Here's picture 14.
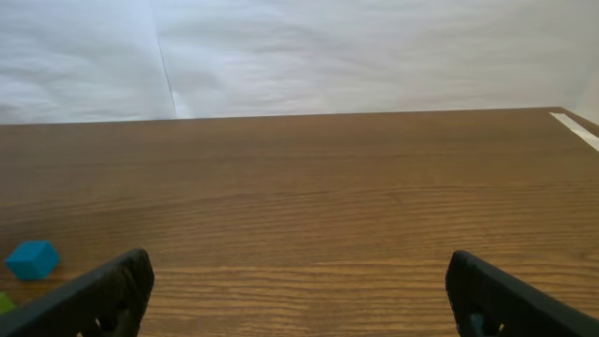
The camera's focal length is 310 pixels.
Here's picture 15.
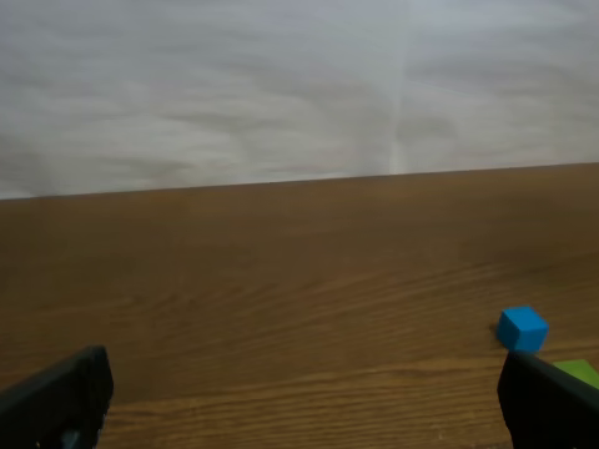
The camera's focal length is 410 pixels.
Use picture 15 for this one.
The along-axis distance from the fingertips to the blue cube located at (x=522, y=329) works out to 19.3 centimeters.
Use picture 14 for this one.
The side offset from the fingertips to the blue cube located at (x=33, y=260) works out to 26.3 centimeters to the left.
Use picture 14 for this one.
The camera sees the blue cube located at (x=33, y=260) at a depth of 29.8 centimeters.
